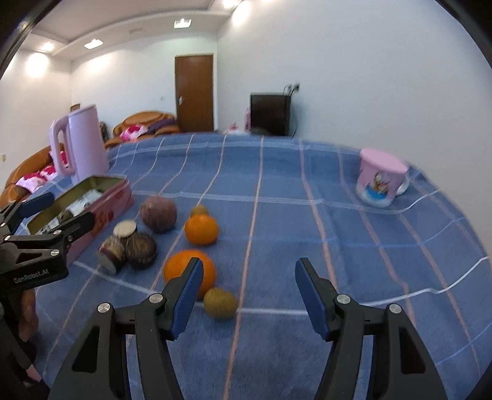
Name the smaller of the two real objects: the small brown-green fruit at 219,303 or the large orange at 200,228.
Options: the small brown-green fruit | the large orange
the small brown-green fruit
With respect to the camera, is the small brown-green fruit at 219,303 moved farther or closer when it's brought to the large orange at 200,228?
Options: farther | closer
farther
To get to the small brown-green fruit at 219,303, what vertical direction in the photo does the large orange at 200,228 need to move in?
Options: up | down
down
